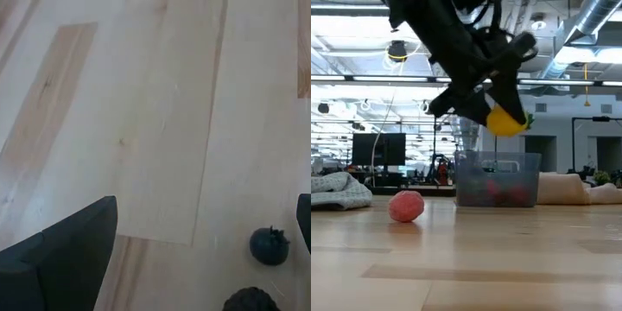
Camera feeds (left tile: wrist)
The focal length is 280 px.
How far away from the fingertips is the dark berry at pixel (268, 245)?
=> 1.2in
